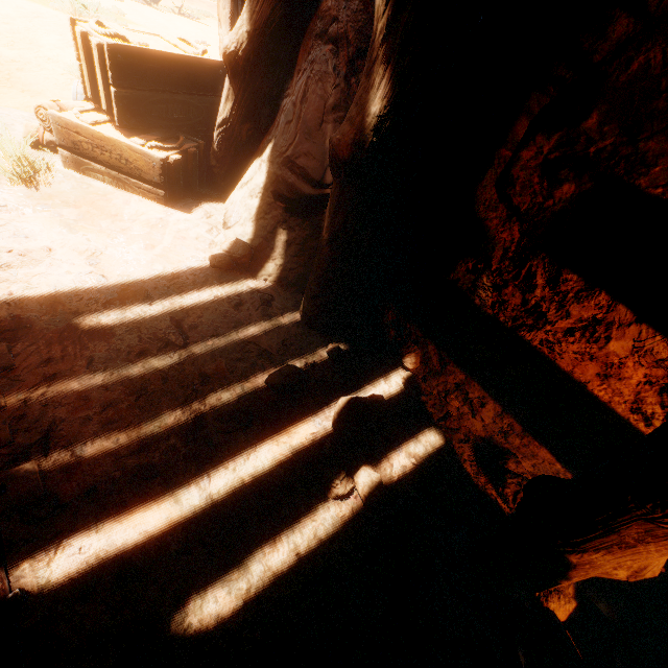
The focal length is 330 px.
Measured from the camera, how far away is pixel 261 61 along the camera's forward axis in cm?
252

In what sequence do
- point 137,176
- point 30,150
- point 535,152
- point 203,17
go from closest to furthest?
point 535,152, point 137,176, point 30,150, point 203,17

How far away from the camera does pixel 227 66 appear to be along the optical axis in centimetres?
259

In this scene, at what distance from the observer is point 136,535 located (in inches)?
57.7

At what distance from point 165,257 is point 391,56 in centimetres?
209

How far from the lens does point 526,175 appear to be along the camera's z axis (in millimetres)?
1737

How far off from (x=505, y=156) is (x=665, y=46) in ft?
2.08

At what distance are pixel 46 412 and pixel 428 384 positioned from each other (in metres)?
2.37

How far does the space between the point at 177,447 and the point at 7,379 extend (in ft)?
3.07

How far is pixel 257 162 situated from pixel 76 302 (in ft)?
6.11

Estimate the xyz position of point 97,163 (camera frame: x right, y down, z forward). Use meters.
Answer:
(-2.14, -1.55, 3.03)

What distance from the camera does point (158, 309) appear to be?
7.69 ft

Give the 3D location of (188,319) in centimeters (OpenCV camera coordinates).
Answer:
(-103, -10, 236)

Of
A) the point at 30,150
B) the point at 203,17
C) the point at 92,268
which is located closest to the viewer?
the point at 92,268

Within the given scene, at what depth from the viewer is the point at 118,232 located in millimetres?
2734

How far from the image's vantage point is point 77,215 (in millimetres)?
2746

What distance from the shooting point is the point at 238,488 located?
1739mm

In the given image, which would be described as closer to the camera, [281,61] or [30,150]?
[281,61]

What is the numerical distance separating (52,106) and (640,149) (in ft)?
15.0

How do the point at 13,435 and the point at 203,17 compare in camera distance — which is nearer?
the point at 13,435

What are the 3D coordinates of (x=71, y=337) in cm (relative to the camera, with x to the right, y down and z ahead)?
(-158, 2, 201)

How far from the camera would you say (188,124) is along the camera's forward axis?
3.28 meters

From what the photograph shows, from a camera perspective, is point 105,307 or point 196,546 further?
point 105,307
